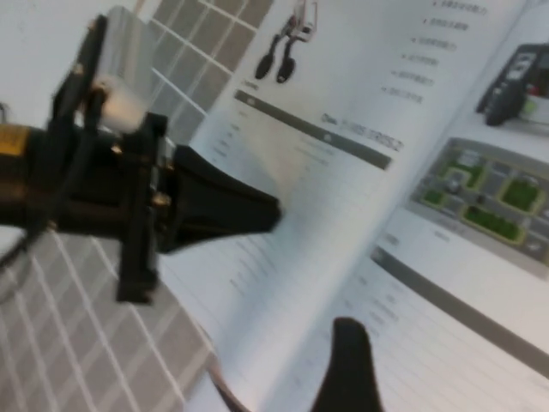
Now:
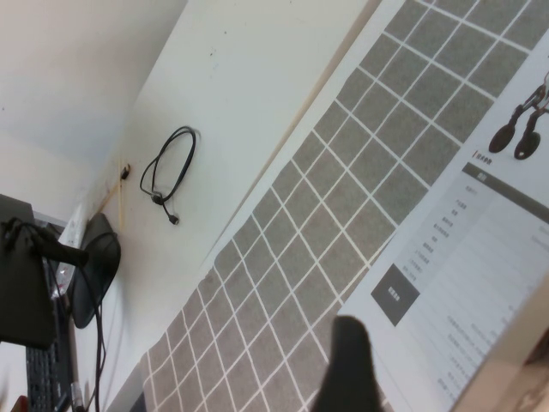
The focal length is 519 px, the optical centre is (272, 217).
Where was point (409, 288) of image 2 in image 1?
hidden
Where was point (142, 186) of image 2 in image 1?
out of view
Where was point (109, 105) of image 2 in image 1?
out of view
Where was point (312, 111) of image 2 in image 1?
hidden
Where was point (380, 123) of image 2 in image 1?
[168, 66]
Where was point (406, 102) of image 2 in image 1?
[188, 43]
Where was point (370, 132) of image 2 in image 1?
[160, 76]
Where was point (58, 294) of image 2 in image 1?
out of view
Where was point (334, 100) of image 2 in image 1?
hidden
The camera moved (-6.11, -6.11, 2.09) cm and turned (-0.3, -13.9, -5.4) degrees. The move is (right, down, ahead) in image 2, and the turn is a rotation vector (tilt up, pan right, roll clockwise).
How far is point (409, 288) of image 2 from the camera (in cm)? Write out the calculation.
Same point in image 1: hidden, so can't triangulate
Estimated depth ≈ 36.9 cm
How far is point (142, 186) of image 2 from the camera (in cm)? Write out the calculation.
Same point in image 1: out of view, so can't triangulate
Estimated depth ≈ 90.3 cm
